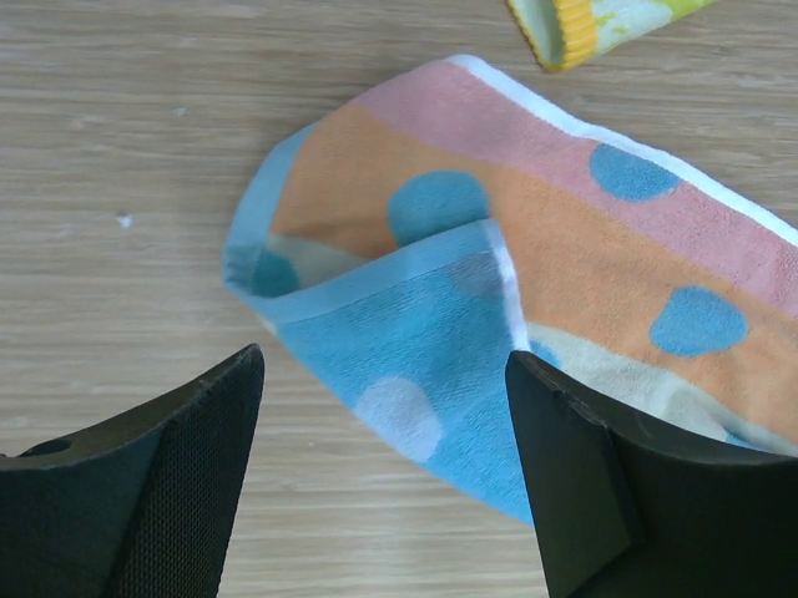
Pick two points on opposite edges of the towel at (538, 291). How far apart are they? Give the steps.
True size ≈ 18.0 cm
Endpoints: (437, 475), (624, 137)
Size in the image = √((624 − 437)² + (475 − 137)²) = 386 px
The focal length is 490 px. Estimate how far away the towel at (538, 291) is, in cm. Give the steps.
Depth = focal length × true size / size in the image = 490 × 18.0 / 386 = 22.8 cm
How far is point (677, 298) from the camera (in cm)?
23.8
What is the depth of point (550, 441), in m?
0.110
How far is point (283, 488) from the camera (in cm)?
25.1
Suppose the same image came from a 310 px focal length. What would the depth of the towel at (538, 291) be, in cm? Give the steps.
Depth = focal length × true size / size in the image = 310 × 18.0 / 386 = 14.5 cm
